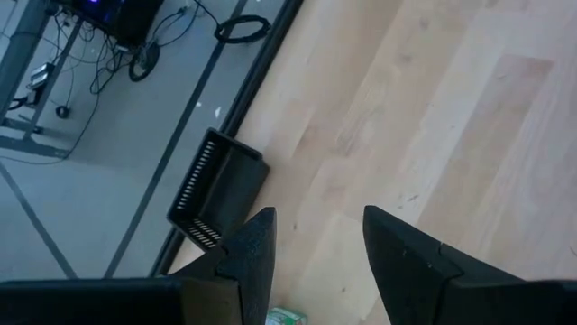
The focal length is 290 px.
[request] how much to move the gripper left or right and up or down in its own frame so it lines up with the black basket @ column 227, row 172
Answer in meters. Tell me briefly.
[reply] Move the gripper 0.112 meters left and 0.115 meters down.
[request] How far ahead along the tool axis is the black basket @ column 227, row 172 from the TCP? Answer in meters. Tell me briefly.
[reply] Around 0.338 meters forward.
